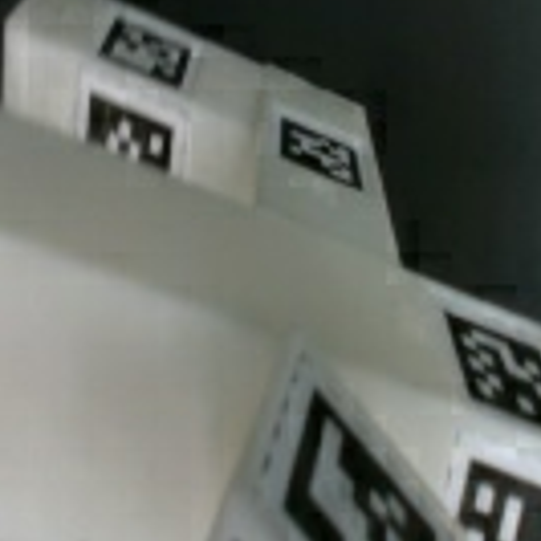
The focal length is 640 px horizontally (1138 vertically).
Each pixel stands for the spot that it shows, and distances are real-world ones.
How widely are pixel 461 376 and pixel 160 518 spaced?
0.05 metres

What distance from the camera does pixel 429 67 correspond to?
0.626 ft

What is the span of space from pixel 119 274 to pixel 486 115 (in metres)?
0.13

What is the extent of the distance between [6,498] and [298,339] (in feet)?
0.17

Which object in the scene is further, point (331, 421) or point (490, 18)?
point (490, 18)

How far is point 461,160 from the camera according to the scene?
0.643 ft

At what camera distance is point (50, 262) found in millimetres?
103

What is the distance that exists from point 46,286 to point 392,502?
0.06 m

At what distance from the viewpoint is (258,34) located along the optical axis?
19.5 cm

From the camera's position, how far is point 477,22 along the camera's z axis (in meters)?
0.19

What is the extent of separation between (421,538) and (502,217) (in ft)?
0.42

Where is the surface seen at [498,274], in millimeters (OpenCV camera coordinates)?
(75, 1, 205)

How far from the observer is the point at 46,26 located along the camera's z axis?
177 millimetres

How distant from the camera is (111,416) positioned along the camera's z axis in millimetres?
107

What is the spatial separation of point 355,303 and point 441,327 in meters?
0.02

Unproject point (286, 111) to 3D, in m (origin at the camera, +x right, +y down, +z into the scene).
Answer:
(0.005, -0.025, 0.177)

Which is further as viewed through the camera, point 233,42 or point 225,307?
point 233,42

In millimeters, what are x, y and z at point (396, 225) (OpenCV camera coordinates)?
(41, -8, 205)

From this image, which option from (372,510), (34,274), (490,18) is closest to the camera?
(372,510)

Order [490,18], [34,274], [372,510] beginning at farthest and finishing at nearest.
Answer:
[490,18]
[34,274]
[372,510]

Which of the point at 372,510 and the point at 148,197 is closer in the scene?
the point at 372,510

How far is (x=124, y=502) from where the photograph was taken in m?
0.11

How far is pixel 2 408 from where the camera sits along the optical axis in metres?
0.11
